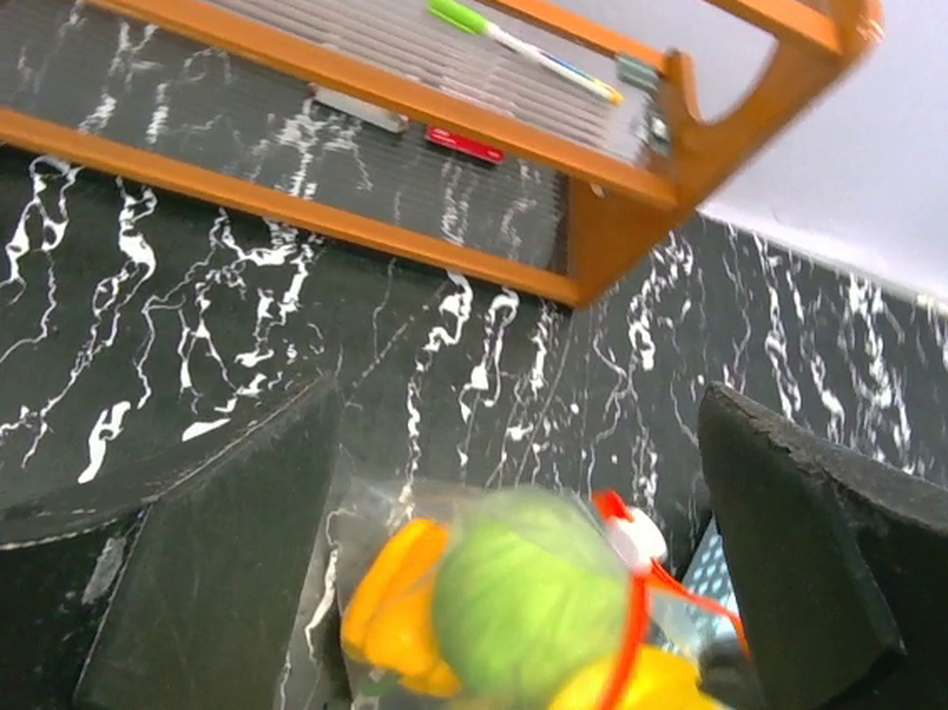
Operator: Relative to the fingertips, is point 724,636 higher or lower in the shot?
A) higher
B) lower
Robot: B)
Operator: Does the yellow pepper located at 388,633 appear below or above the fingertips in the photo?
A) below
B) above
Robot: A)
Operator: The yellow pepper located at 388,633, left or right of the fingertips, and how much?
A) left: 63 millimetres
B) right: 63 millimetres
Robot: A)
